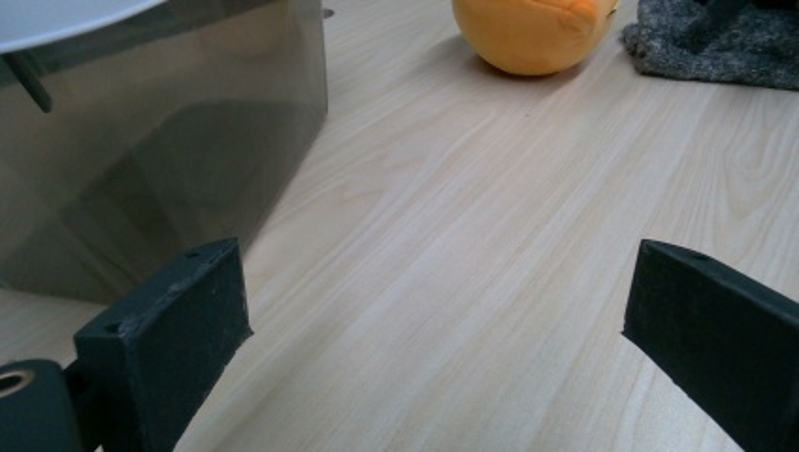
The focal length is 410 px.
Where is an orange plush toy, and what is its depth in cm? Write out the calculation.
Location: (526, 32)
Endpoints: (466, 37), (602, 37)
Span in pixels = 602 - 466 = 136 px
Real span ≈ 10.1 cm
Depth = focal length * real span / span in pixels = 410 * 10.1 / 136 = 30.4 cm
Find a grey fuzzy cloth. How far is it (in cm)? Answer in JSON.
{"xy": [717, 44], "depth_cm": 31.5}
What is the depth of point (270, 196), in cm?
22.7
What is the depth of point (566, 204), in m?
0.227
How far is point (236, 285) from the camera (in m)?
0.086
